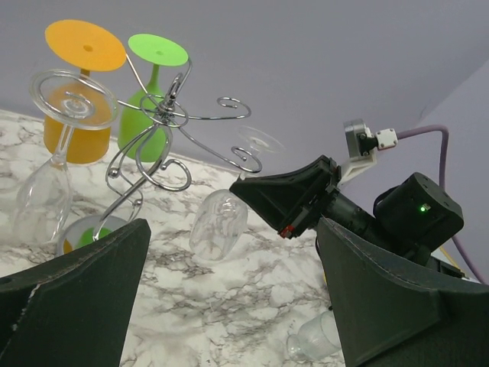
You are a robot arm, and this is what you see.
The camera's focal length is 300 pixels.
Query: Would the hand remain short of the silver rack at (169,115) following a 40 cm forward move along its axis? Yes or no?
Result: no
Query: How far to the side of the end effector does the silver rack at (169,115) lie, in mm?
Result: 82 to the left
